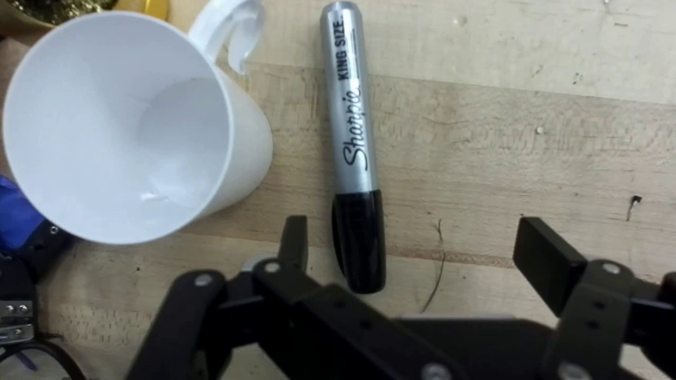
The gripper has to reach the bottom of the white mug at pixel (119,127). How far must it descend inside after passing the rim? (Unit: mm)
74 millimeters

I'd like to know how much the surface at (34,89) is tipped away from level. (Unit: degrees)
84°

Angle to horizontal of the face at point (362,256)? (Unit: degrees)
5°

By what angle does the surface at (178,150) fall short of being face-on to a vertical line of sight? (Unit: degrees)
2°

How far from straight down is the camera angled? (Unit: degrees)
4°

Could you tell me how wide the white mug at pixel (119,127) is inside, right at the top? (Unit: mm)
69 millimeters

